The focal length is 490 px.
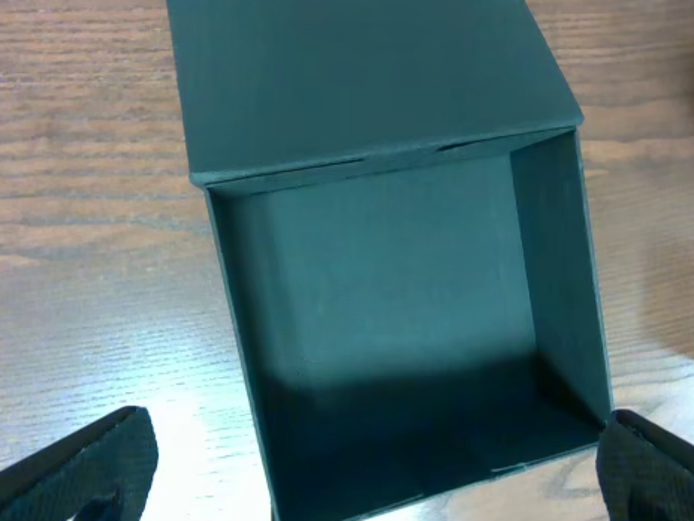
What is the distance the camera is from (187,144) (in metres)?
0.23

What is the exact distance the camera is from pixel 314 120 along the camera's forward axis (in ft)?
0.77

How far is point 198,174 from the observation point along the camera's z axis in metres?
0.22

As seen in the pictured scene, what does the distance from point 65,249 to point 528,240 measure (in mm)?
288

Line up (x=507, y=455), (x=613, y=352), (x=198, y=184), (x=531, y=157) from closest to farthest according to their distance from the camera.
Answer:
(x=198, y=184)
(x=507, y=455)
(x=531, y=157)
(x=613, y=352)

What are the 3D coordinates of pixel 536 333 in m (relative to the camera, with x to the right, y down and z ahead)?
(0.133, 0.051, 0.334)

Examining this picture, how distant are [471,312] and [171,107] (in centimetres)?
23.1

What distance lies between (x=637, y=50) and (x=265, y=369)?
34.3 cm

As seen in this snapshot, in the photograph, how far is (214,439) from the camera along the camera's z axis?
0.31 m

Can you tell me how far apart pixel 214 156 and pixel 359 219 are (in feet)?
0.38

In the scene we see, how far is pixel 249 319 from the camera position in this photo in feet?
1.01

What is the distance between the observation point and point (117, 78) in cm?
29.0

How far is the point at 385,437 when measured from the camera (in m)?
0.33

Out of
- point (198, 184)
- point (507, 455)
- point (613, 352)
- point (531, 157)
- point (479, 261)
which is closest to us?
point (198, 184)

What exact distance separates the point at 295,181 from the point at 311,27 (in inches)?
3.28

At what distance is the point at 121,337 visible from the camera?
11.81 inches

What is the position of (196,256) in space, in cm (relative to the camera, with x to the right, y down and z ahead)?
(-9.2, -0.2, 30.3)

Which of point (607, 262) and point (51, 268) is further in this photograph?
point (607, 262)

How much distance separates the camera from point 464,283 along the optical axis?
32.7 cm

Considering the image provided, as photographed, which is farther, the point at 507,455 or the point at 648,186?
the point at 648,186

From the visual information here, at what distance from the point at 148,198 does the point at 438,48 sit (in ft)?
0.62

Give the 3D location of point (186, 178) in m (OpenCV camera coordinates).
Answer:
(-0.097, -0.049, 0.299)

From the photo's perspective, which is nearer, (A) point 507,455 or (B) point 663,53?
(A) point 507,455
